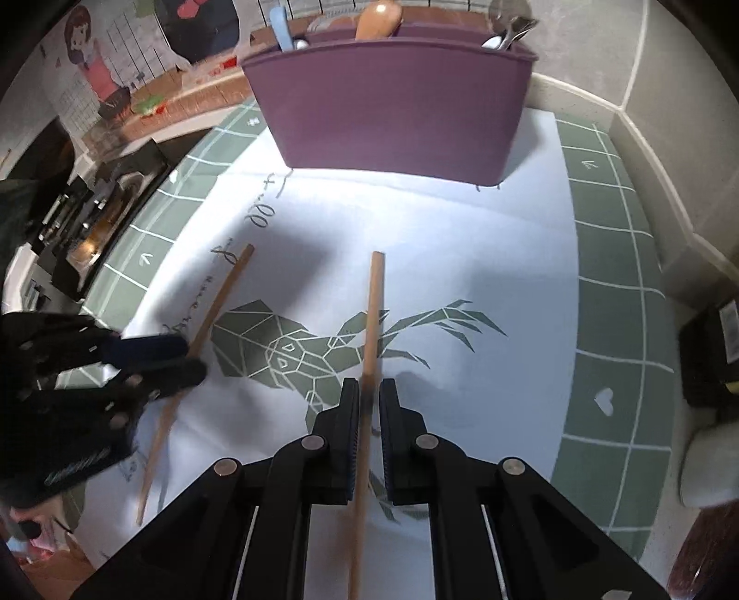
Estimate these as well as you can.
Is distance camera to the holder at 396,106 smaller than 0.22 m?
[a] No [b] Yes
[b]

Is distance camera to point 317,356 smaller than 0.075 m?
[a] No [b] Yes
[a]

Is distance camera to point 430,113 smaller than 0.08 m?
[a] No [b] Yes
[a]

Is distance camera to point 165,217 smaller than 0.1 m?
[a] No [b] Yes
[a]

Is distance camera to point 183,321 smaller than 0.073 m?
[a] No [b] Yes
[a]

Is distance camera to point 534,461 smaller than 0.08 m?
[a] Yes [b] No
[b]

